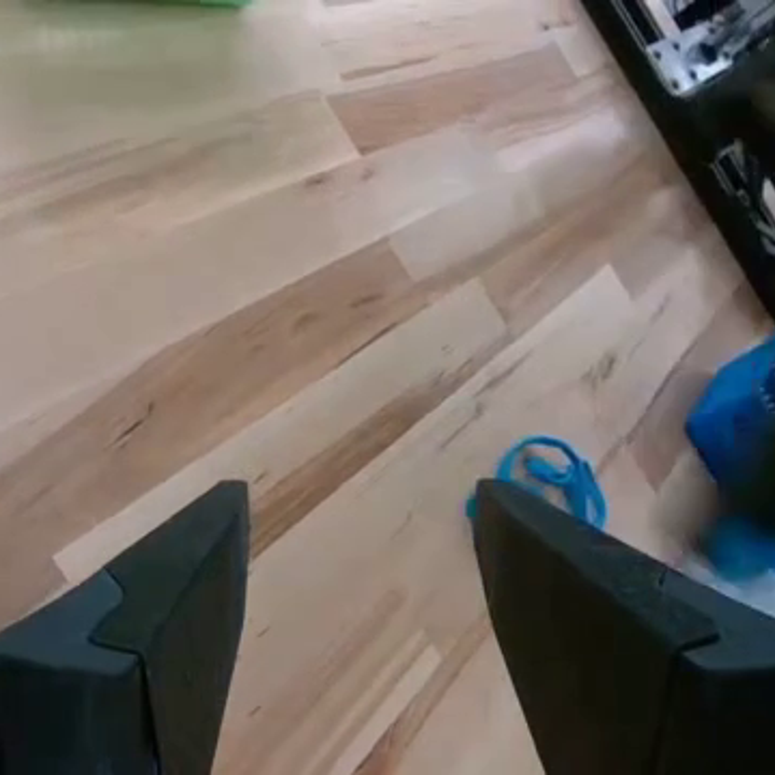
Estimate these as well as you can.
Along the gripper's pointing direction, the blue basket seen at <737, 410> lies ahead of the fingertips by 323 mm.
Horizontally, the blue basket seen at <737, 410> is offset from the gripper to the right.
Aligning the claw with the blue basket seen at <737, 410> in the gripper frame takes 267 mm to the right and 108 mm down.
